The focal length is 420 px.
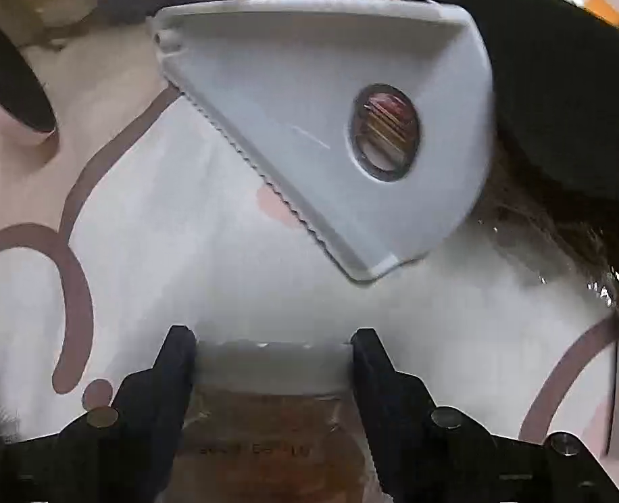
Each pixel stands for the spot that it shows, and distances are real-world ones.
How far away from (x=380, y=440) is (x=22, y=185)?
190mm

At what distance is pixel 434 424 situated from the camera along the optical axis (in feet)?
0.247

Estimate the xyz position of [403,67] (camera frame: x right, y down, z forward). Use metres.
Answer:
(0.027, -0.051, 0.106)

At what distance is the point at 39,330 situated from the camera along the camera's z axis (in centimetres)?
14.4

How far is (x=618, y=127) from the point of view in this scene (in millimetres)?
85

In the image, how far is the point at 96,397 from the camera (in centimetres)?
13.7

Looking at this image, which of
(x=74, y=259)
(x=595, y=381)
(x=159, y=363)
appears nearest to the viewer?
(x=159, y=363)

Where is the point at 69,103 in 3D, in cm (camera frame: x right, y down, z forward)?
(-12.1, -7.5, 17.7)

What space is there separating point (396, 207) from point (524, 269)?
54 mm

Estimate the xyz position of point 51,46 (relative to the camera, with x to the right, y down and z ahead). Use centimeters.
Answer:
(-15.1, -12.1, 19.1)

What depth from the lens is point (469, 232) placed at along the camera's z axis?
0.465 ft

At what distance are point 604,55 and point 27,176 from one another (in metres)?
0.243

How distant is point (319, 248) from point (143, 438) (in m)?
0.093

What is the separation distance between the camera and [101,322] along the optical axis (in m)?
0.143

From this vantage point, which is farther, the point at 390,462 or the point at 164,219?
the point at 164,219

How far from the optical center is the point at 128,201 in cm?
15.5

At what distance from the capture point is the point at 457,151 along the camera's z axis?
107 mm

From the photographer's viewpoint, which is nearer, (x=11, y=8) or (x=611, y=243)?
(x=611, y=243)

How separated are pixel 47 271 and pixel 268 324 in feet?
0.318

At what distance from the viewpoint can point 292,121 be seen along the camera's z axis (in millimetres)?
142

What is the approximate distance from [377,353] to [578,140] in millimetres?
74

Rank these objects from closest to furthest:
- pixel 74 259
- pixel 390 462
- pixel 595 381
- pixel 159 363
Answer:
pixel 390 462, pixel 159 363, pixel 595 381, pixel 74 259

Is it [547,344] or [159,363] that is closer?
[159,363]
